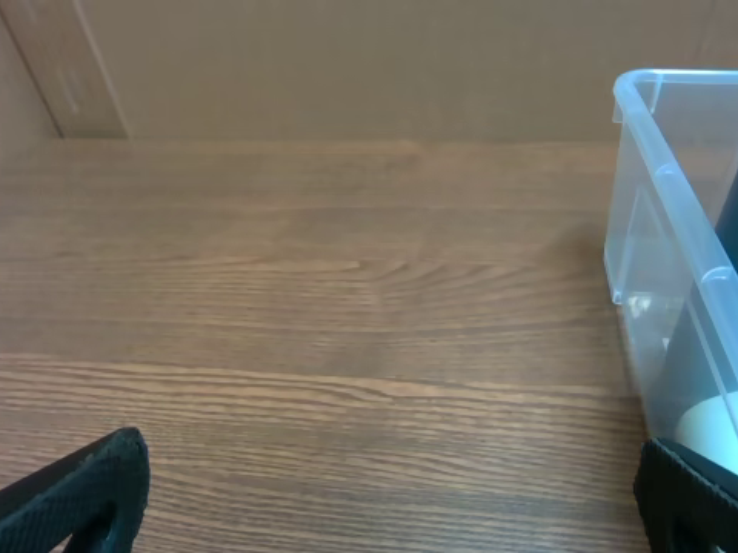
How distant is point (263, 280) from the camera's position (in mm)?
398

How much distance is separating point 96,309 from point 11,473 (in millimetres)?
136

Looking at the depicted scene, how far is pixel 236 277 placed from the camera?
40.4 cm

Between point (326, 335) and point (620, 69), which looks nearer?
point (326, 335)

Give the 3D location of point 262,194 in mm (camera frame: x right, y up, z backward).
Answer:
(-107, 83, -514)

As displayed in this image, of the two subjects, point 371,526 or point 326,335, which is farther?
point 326,335

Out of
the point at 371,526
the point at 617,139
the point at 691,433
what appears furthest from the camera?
the point at 617,139

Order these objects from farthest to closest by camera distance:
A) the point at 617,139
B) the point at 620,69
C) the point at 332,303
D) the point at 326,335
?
1. the point at 617,139
2. the point at 620,69
3. the point at 332,303
4. the point at 326,335

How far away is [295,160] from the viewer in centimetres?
57.3

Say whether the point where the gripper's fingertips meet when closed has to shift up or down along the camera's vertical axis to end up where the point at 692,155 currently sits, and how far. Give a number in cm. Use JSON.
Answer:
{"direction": "up", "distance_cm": 12.1}

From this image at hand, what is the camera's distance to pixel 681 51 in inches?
19.41

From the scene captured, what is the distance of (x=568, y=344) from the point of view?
0.32 metres

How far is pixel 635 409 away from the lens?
276 millimetres

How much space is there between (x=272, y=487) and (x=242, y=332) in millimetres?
124

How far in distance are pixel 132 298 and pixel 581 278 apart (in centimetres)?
34.3

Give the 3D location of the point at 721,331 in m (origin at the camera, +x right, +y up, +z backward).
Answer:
(0.117, -0.018, -0.157)

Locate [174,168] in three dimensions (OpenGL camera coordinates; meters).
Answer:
(-0.219, 0.123, -0.578)

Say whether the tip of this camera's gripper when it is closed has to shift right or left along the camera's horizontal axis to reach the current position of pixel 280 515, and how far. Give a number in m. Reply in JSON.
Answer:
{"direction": "left", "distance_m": 0.048}

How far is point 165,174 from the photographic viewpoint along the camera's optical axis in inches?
22.25

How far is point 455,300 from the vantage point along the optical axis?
1.186 feet

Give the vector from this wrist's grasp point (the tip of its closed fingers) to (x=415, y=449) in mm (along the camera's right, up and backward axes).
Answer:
(21, -59, -173)

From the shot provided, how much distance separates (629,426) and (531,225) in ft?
0.69

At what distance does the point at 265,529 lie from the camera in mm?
241

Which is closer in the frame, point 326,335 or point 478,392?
point 478,392

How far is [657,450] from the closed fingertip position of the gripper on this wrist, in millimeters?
48

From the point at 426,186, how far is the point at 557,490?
0.33 metres

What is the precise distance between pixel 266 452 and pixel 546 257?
25.7 cm
